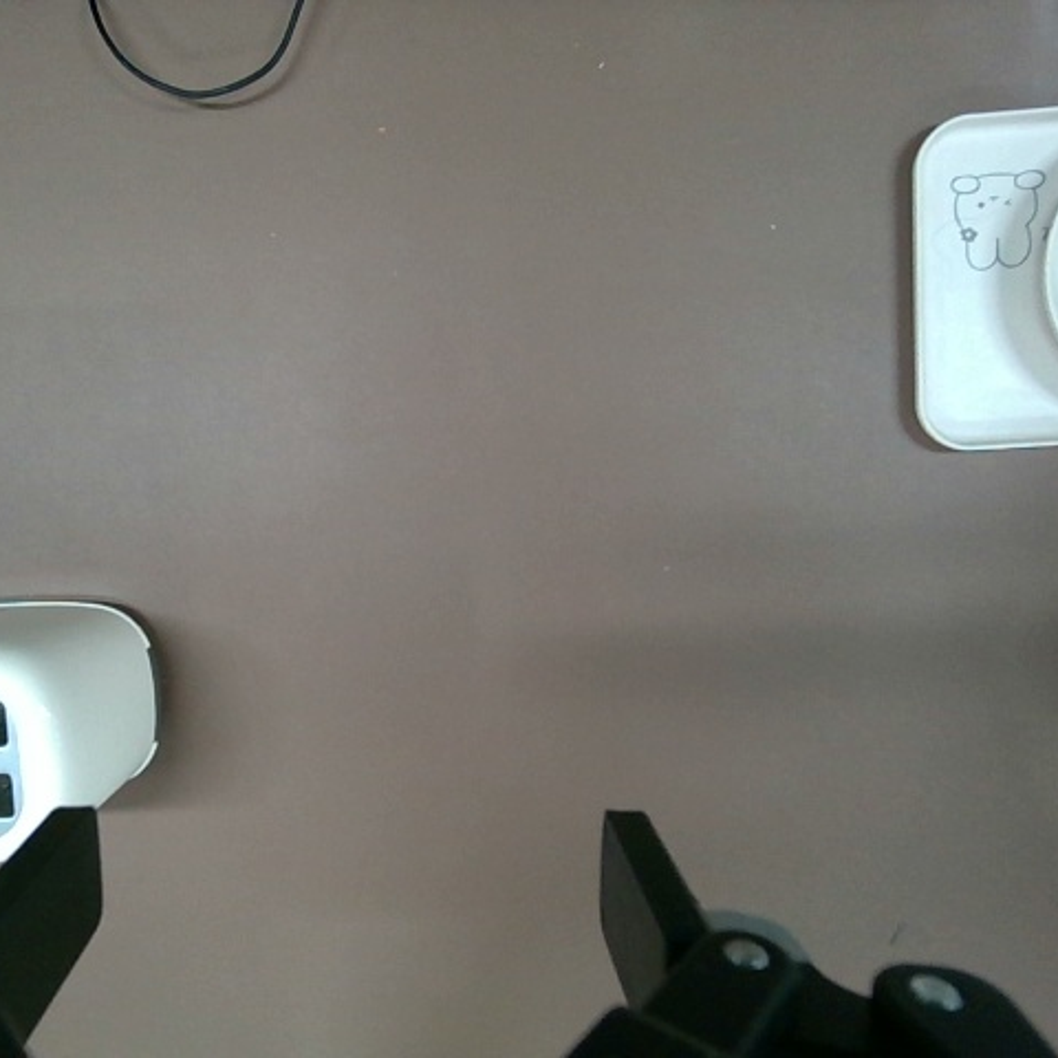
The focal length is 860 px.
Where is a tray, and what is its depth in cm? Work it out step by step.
Location: (1001, 384)
Edge pixels: (1008, 113), (1008, 446)
Apparent size = 446 − 113 = 333 px
Actual size ≈ 22.1 cm
Depth = focal length × actual size / apparent size = 860 × 22.1 / 333 = 57.1 cm
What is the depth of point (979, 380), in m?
0.580
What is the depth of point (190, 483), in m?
0.620
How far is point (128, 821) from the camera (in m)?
0.643
